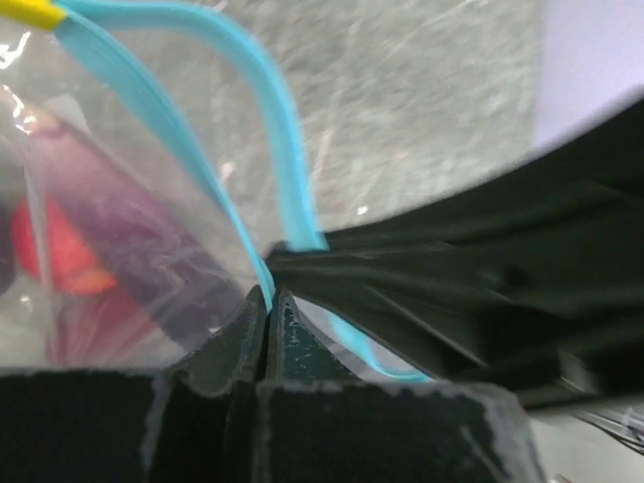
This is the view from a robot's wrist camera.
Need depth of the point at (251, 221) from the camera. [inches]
Depth: 15.1in.
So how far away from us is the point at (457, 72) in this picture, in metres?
It's roughly 0.566m from the lens.
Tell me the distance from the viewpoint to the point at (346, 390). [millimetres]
Somewhere near 33mm.
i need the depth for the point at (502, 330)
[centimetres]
It's about 14.1cm away.
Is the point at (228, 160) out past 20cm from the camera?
yes
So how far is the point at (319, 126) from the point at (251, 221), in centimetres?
Estimated: 11.7cm.
